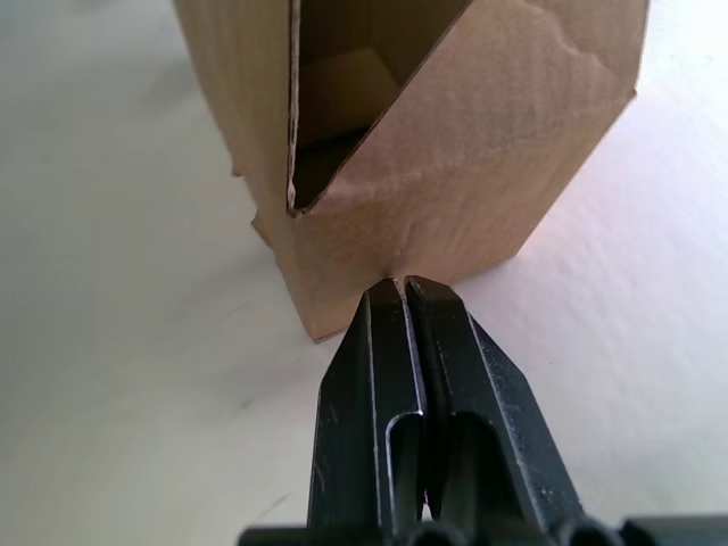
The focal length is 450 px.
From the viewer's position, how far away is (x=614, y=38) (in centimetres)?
7.0

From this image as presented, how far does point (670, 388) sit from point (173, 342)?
0.12 meters

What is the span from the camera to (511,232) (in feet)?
0.36

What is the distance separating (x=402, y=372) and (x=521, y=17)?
5.5cm

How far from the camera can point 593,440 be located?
4.07 inches

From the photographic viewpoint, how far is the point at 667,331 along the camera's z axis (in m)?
0.11

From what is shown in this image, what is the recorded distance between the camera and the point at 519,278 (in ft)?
0.40

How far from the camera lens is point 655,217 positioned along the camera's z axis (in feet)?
0.41

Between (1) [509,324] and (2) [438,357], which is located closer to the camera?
(2) [438,357]

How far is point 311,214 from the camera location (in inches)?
2.64

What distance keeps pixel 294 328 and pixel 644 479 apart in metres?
0.09

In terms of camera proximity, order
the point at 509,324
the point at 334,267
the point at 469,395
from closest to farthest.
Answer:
1. the point at 469,395
2. the point at 334,267
3. the point at 509,324

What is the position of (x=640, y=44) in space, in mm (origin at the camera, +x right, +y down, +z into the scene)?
(46, -38, 73)

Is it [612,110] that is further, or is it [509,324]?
[509,324]

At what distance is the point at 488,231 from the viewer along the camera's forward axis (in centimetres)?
10.3

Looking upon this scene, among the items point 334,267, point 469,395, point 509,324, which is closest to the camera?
point 469,395

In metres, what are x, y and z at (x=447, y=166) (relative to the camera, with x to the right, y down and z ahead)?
(0.013, -0.017, 0.071)

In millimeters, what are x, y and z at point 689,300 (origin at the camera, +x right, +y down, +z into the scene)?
(86, 8, 116)

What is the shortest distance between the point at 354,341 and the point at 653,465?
7.9 cm

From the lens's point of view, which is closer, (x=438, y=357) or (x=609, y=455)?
(x=438, y=357)

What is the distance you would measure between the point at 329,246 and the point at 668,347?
94 mm

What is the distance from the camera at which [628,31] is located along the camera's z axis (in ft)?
0.23

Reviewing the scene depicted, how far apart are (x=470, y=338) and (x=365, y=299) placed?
22 millimetres
